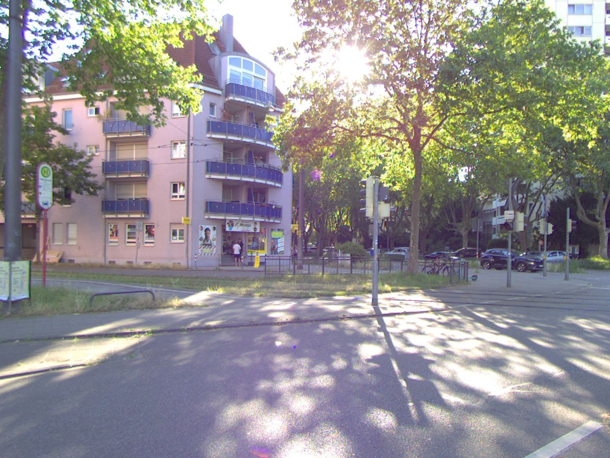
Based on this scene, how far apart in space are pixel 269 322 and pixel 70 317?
14.0 feet

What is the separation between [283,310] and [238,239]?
919 inches

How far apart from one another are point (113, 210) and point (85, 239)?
3.50 m

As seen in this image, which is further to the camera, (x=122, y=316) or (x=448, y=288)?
(x=448, y=288)

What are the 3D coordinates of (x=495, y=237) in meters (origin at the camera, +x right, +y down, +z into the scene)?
(27.94, 1.17, 65.24)

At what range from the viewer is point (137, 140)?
107 feet

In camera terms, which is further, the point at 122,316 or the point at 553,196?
the point at 553,196

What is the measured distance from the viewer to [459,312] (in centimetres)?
1065

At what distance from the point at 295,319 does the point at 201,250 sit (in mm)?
22866

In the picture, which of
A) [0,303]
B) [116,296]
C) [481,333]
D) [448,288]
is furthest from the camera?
[448,288]

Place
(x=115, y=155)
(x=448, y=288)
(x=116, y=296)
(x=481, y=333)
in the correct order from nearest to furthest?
(x=481, y=333) → (x=116, y=296) → (x=448, y=288) → (x=115, y=155)

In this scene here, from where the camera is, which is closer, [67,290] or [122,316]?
[122,316]

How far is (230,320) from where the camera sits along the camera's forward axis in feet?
29.4

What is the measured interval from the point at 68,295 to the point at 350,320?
7344mm

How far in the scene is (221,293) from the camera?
13.9 m

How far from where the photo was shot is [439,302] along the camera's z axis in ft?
41.0

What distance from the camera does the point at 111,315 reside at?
9732 mm

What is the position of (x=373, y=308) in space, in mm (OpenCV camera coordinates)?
(1661, 1857, 10752)

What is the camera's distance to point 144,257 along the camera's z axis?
31.6 metres

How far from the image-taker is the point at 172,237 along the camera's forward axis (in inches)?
1224

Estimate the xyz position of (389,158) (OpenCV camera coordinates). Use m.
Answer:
(4.63, -3.72, 24.69)

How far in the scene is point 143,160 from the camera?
31362 mm

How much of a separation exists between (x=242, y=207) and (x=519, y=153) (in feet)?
61.1
